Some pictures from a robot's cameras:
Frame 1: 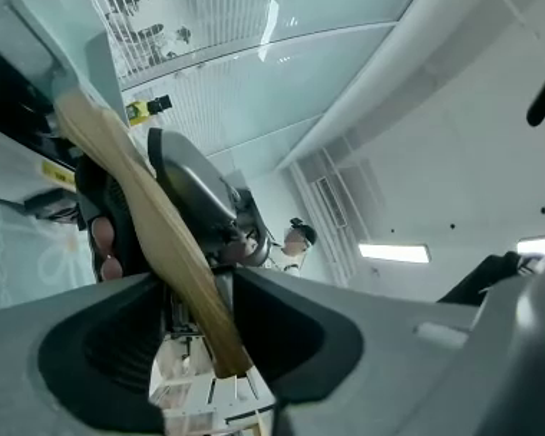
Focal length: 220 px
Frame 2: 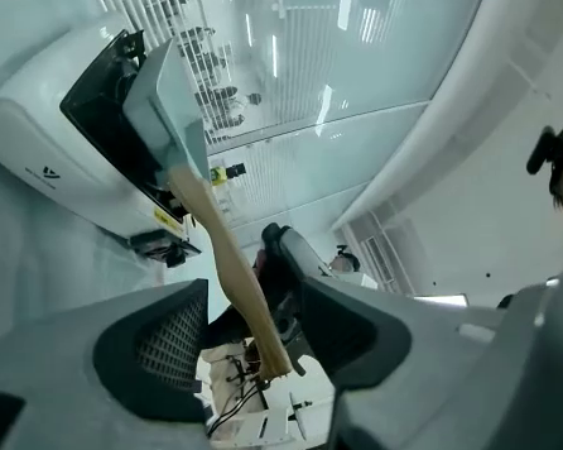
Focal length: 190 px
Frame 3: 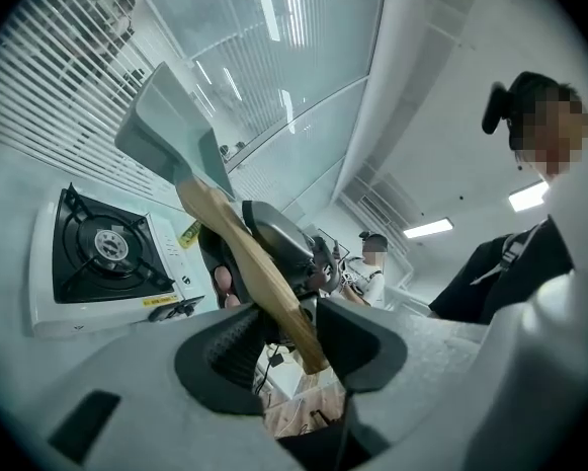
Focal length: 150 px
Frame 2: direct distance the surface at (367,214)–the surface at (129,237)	3.58 metres
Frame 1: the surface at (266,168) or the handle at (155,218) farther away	the surface at (266,168)
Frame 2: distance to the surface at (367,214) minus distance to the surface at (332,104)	2.54 metres
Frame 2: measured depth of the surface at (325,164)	1.28 metres
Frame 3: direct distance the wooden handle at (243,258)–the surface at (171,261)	0.33 metres
